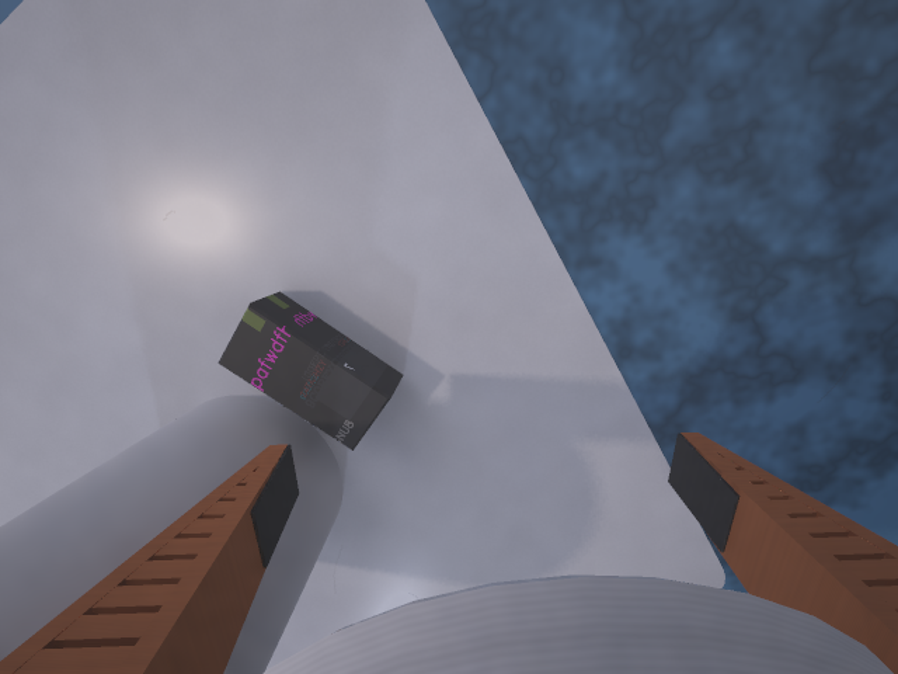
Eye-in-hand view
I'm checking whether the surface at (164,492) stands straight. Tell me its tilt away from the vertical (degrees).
1
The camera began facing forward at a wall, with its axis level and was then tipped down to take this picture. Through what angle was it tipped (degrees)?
72
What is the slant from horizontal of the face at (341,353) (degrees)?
90
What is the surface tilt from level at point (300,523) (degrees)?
88
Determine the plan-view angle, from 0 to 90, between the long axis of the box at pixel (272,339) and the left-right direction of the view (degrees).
35
